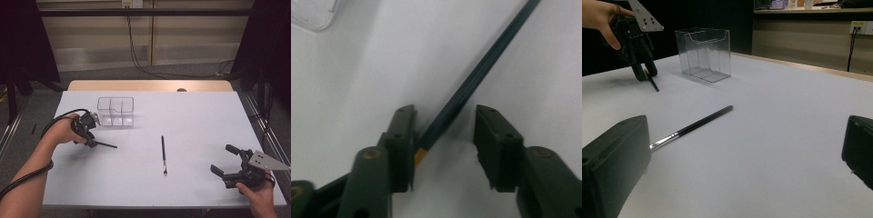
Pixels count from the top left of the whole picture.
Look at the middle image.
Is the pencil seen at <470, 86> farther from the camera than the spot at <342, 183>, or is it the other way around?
The pencil seen at <470, 86>.

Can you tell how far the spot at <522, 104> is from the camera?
11.4 centimeters.

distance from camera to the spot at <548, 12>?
11.1 centimeters.

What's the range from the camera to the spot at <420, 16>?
10.6 centimeters.

